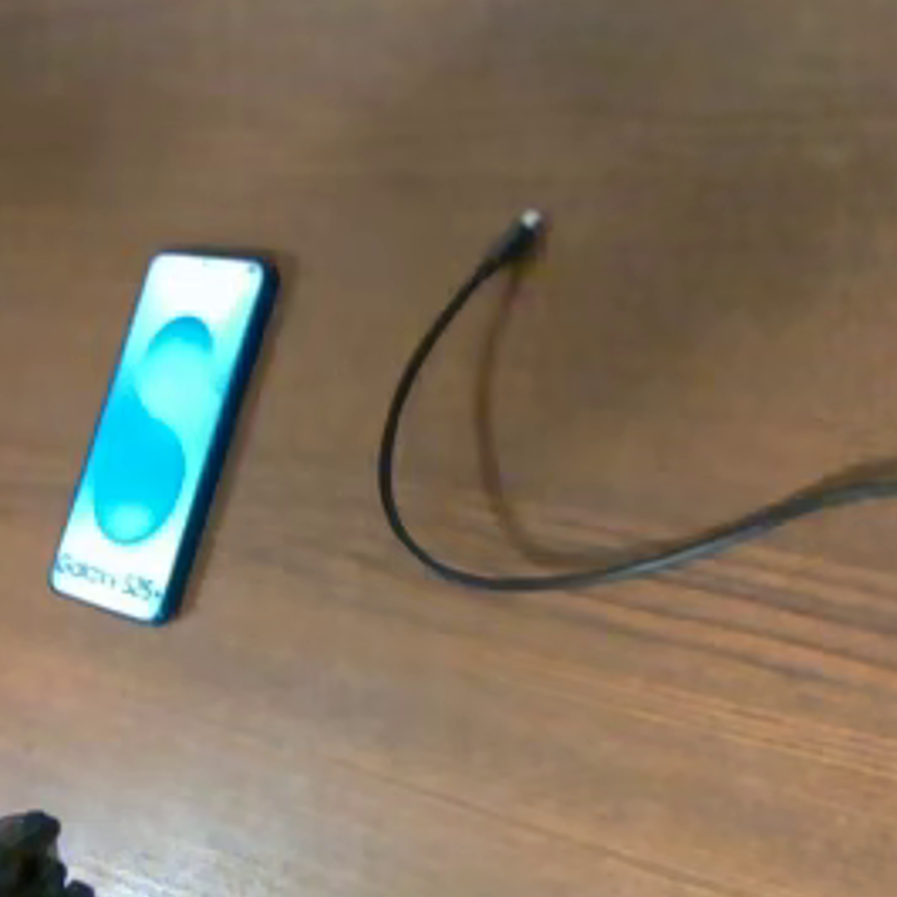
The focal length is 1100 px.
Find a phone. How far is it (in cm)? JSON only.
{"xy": [190, 349], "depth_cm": 47.3}
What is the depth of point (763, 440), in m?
0.358
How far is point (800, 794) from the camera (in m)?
0.326
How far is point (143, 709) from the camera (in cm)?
44.5
